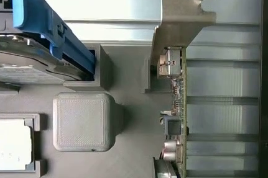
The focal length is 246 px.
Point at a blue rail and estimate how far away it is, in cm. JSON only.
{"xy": [43, 20], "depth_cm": 10.7}
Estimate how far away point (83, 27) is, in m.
0.26
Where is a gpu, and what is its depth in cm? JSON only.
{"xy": [169, 174], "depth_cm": 13.3}
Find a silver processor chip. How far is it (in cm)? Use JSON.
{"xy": [9, 144], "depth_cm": 23.8}
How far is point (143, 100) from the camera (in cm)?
25.7
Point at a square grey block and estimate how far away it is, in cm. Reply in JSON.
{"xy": [81, 122], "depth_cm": 11.6}
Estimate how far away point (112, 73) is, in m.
0.26
